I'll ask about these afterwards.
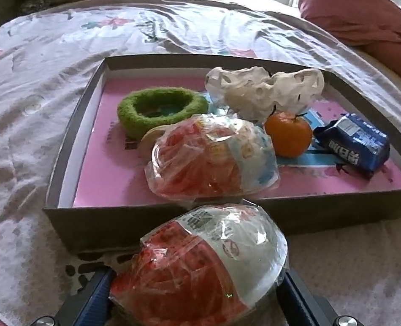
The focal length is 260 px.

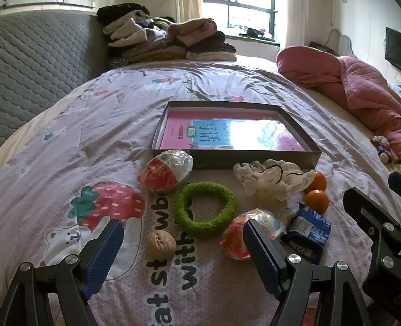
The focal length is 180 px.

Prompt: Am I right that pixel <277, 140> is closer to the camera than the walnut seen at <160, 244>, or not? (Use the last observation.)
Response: no

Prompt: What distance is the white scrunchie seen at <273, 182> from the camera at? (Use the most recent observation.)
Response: Close to 20 centimeters.

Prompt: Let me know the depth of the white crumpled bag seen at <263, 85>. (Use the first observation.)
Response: The white crumpled bag seen at <263, 85> sits about 19 centimeters away.

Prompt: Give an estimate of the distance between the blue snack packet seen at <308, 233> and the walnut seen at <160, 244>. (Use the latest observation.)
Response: Roughly 17 centimeters in a straight line.

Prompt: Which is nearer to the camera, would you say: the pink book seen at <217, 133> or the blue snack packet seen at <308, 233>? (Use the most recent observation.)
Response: The blue snack packet sits closer.

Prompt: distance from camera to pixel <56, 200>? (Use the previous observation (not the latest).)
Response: Roughly 12 centimeters from the viewpoint.

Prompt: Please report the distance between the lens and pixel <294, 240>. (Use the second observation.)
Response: Roughly 18 centimeters.

